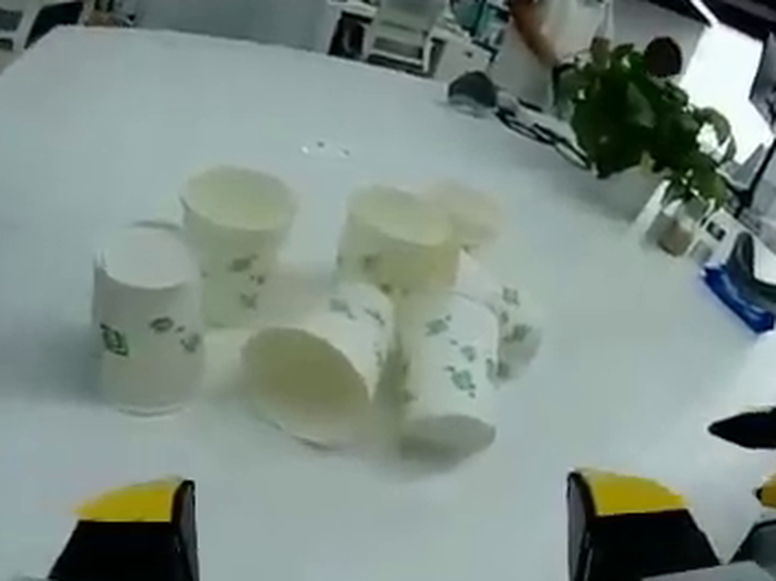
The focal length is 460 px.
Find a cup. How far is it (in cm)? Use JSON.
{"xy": [242, 211], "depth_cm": 25.5}
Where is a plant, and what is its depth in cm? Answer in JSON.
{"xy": [630, 115], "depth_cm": 67.8}
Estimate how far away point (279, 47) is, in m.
1.00
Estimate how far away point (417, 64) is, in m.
2.94
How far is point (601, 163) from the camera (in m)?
0.78
